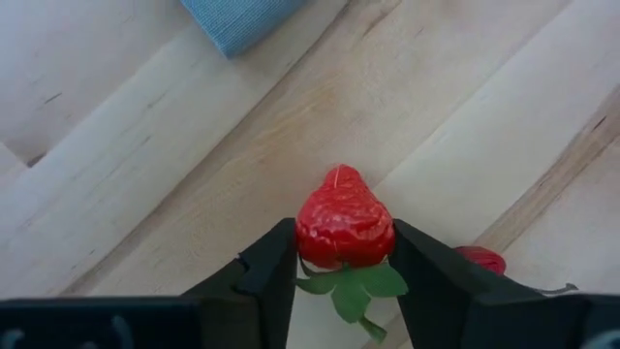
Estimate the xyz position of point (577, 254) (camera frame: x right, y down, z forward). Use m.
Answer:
(0.111, 0.032, 0.130)

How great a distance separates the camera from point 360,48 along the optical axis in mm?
115

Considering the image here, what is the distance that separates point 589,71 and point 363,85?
0.304 ft

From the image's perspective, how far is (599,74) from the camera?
125mm

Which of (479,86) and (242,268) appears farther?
(479,86)

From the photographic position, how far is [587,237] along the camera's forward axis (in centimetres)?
12.9

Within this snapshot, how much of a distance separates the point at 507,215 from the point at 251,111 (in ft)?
0.355

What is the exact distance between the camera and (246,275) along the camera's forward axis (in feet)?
0.216

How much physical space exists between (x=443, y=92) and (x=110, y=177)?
0.411 ft

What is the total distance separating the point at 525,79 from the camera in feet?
0.399

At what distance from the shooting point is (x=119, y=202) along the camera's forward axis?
110 mm

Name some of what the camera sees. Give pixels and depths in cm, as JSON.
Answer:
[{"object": "red strawberry", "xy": [345, 225], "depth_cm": 9.0}, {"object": "green leaves", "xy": [354, 284], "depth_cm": 9.0}]

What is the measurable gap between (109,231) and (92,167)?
0.023 m

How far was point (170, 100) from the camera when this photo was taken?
0.359 ft

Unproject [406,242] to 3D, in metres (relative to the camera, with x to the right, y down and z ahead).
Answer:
(0.026, 0.018, 0.087)

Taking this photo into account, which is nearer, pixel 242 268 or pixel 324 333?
pixel 242 268

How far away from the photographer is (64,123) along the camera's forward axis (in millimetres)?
107
